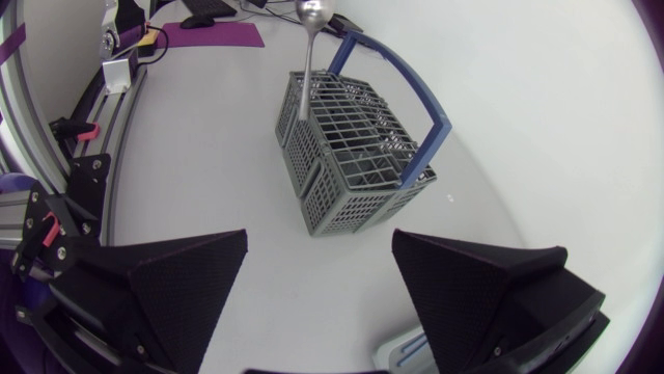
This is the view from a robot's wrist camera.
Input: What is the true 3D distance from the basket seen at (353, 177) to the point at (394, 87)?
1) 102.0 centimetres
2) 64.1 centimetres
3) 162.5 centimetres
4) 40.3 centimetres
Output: 2
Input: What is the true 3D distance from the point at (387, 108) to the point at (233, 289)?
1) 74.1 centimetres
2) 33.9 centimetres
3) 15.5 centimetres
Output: 2
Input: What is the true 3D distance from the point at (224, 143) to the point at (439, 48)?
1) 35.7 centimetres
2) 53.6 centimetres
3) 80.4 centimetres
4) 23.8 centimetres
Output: 3
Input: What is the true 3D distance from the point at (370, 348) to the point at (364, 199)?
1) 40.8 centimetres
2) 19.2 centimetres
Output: 2
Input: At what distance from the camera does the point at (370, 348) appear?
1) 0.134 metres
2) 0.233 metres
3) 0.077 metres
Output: 2
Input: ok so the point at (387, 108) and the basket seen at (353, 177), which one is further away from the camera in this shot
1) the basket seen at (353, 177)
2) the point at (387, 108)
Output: 2
